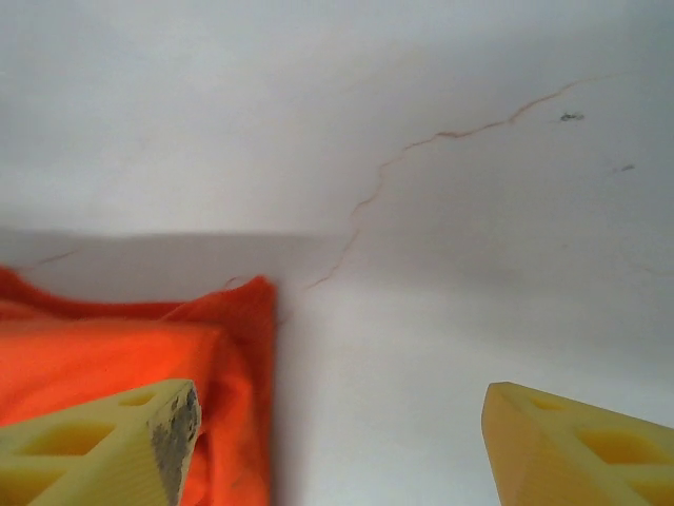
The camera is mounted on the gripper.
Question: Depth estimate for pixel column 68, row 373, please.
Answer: 6.4 in

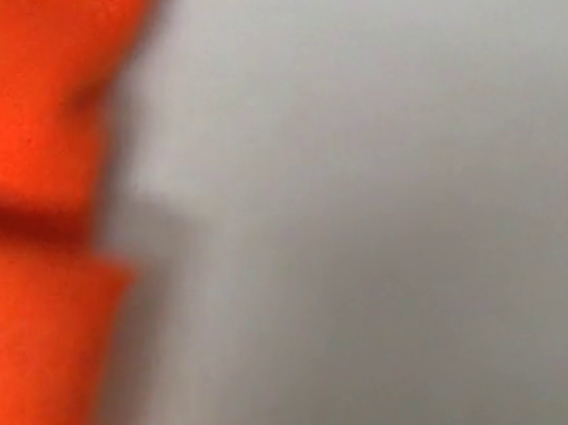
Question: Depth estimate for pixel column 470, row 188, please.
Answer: 4.9 in

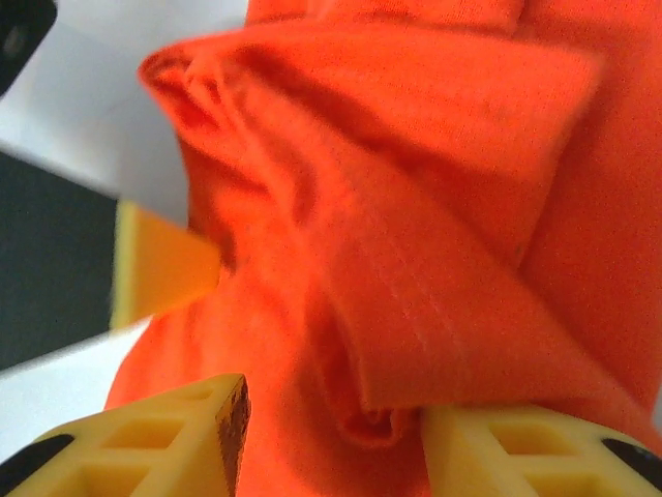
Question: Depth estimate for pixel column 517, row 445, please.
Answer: 2.8 in

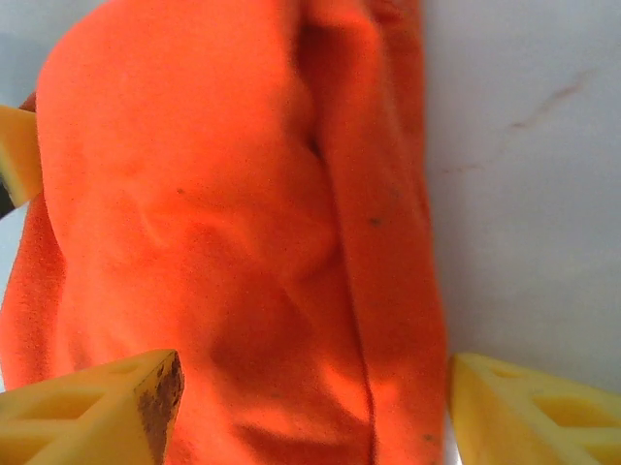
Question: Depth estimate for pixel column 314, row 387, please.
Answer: 3.9 in

